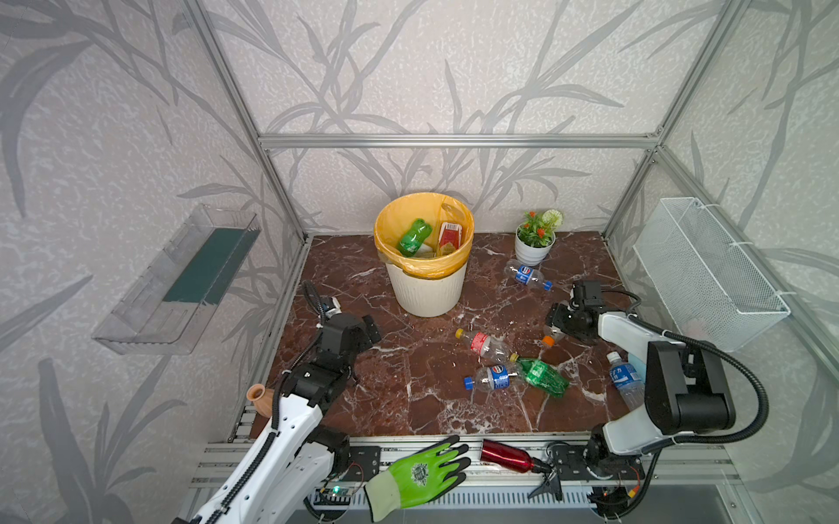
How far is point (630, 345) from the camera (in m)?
0.58
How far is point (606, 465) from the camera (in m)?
0.69
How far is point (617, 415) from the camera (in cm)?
82.6
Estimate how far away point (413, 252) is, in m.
0.98
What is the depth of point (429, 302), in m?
0.93
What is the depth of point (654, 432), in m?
0.51
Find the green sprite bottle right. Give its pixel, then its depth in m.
(543, 375), 0.859 m
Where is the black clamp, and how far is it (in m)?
(552, 484), 0.710 m
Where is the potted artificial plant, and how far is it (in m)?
(535, 237), 1.036 m
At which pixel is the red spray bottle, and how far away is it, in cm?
(495, 453), 73.0 cm
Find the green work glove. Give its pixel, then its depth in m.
(433, 468), 0.731 m
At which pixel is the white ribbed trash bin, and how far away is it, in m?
(418, 296), 0.904 m
